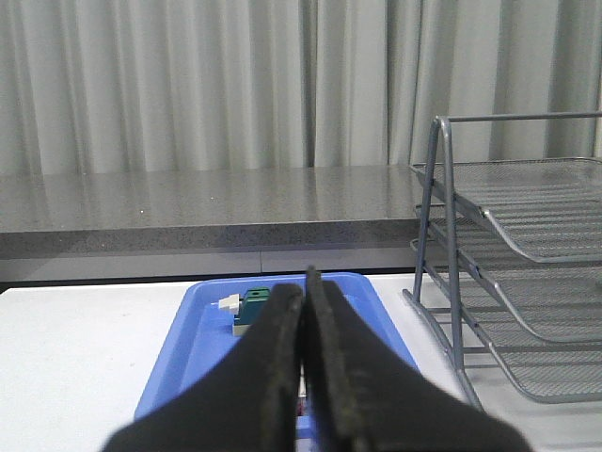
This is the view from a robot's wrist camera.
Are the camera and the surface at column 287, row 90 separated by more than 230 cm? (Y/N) N
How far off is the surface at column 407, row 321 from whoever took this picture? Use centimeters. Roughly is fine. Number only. 61
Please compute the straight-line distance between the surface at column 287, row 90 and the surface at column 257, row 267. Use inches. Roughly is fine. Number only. 25
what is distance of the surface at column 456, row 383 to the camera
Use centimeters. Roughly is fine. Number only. 47
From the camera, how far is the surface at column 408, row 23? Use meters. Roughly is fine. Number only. 1.20
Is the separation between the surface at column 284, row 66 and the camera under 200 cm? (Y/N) Y
